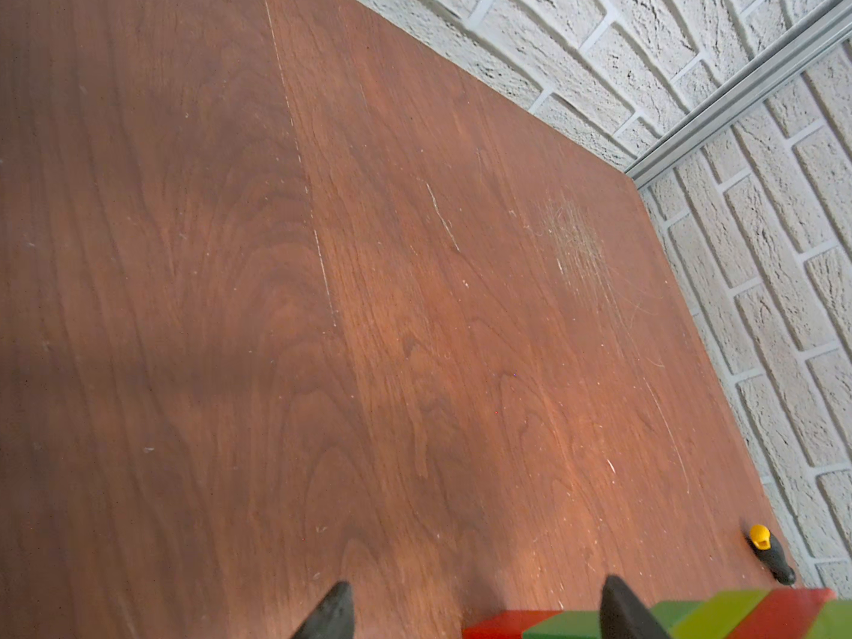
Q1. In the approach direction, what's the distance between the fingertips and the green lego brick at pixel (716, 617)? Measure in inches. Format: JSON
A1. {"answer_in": 0.7}

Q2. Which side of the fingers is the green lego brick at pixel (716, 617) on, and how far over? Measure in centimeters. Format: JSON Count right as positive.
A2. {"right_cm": 7.4}

